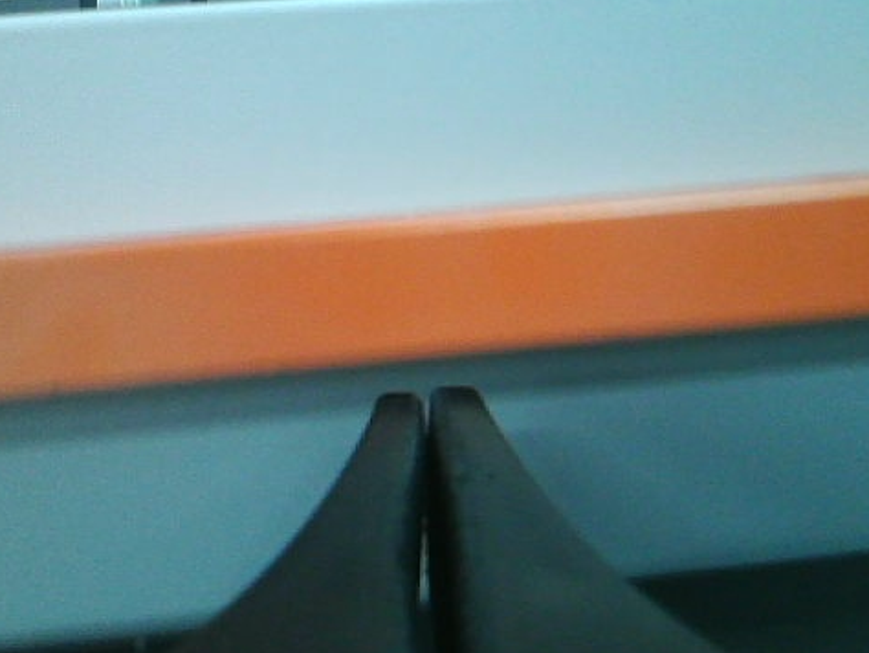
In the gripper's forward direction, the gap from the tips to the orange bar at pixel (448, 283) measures 0.042m.
